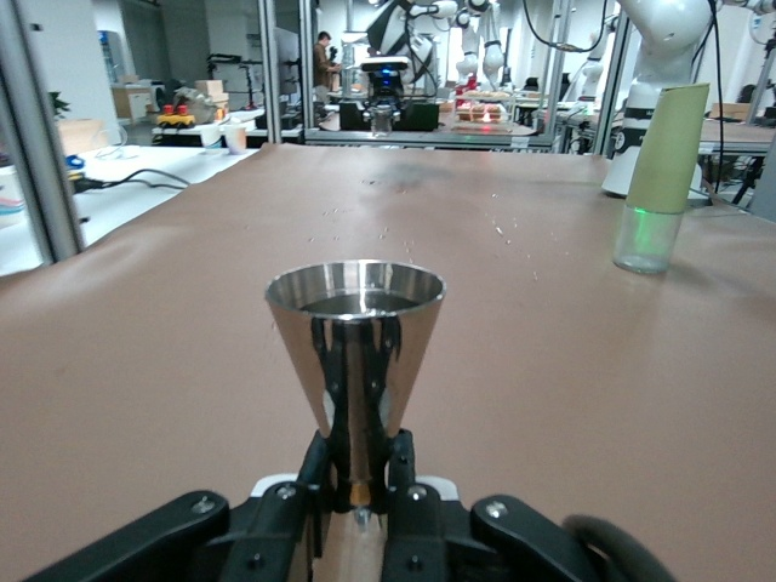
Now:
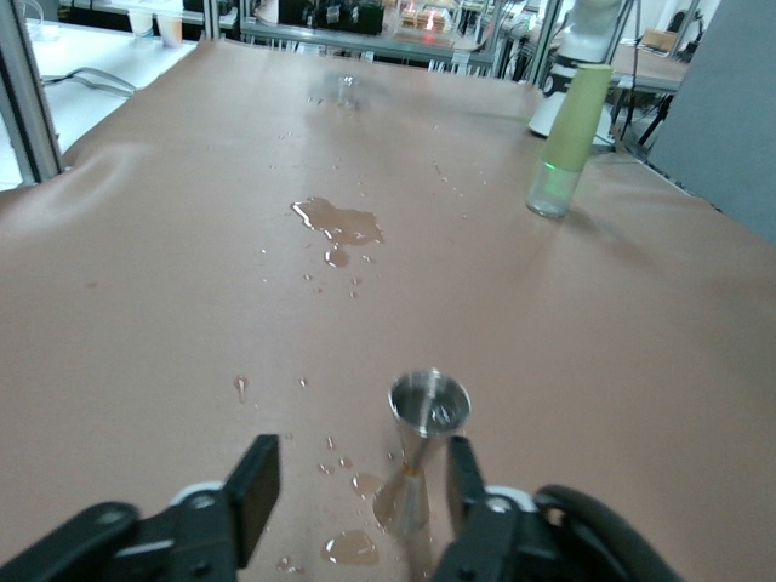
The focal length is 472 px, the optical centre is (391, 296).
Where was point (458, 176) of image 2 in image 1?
[525, 238]
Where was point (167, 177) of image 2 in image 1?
[194, 254]
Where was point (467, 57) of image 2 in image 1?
[526, 142]
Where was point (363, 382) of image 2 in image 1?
hidden
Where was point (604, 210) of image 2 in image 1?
[717, 263]
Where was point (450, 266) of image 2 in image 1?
[521, 334]
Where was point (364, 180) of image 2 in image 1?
[413, 247]
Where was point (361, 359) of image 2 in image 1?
hidden
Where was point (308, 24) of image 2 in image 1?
[370, 130]
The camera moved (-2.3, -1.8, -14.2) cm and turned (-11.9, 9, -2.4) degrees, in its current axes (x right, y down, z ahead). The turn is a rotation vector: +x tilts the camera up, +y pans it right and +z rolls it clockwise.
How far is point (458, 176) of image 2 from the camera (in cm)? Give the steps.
Same point in image 1: (525, 238)
Lens distortion: small
Corrected for the turn = (525, 238) rotated by (11.9, -9, 2.4) degrees = (456, 142)
Parallax in y = 142 - 176 = -34 px
Pixels from centre = 142 - 296 = -154 px
Depth = (focal length * move down - pixels from centre * move ahead) / parallax = (472 * (-1.8) - (-154) * (-14.2)) / (-34) = (-849.6 - 2186.8) / (-34) = -3036.4 / (-34) = 89.3 cm
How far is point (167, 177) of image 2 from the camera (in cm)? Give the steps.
Same point in image 1: (194, 254)
Lens distortion: small
Corrected for the turn = (194, 254) rotated by (11.9, -9, 2.4) degrees = (92, 132)
Parallax in x = 92 - 167 = -75 px
Pixels from centre = 92 - 391 = -299 px
Depth = (focal length * move right - pixels from centre * move ahead) / parallax = (472 * (-2.3) - (-299) * (-14.2)) / (-75) = (-1085.6 - 4245.8) / (-75) = -5331.4 / (-75) = 71.1 cm
